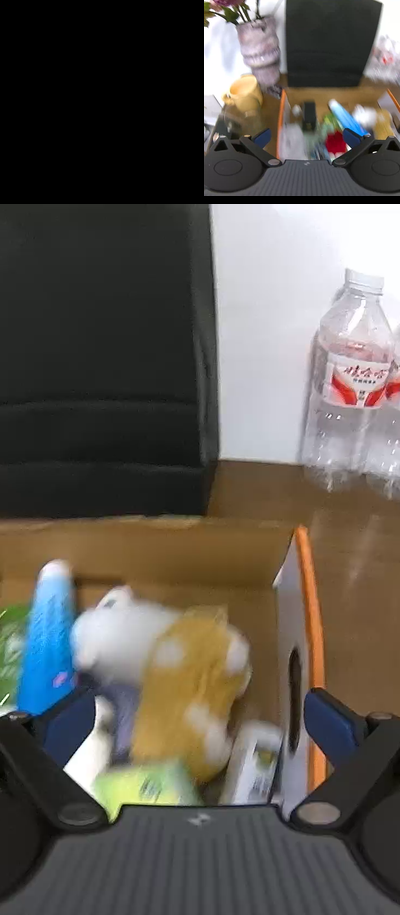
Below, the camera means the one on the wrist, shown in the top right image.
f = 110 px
Q1. In terms of depth, which comes first from the camera: the spot at (306,24) or the spot at (283,142)?
A1. the spot at (283,142)

Q2. Depth reading at the yellow mug at (245,93) (centimeters)?
A2. 26.5 cm

Q3. distance from camera to the spot at (329,29) (centimeters)?
A3. 24.4 cm

Q4. Measure the straight-line distance from the spot at (329,29) to the yellow mug at (245,93). (in centimeters)
A4. 27.0 cm

Q5. How far do you reckon the spot at (283,142) is from the spot at (324,43) (centimeters)?
A5. 25.9 cm

Q6. How far away from the viewer does the spot at (277,122) sit (centimeters)?
A6. 29.9 cm

